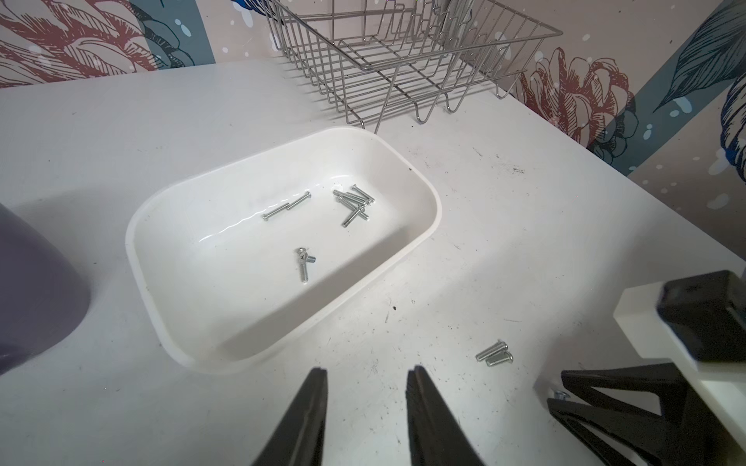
Relative to the gripper, how far over to the left or right is the screw seen at [501, 346] (mm)? A rough figure will do. Format: JSON Count right as positive.
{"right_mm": 128}

how much further forward from fingertips to the screw seen at [501, 346]
(in mm) A rough figure will do. Format: JSON
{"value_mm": 113}

